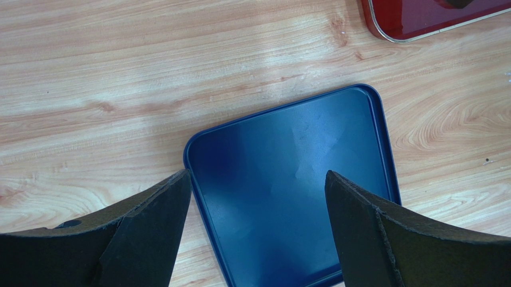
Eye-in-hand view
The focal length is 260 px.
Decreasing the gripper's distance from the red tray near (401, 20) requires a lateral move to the right.
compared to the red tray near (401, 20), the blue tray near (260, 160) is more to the left in this shot.
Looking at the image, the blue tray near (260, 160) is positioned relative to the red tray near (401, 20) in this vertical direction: down.
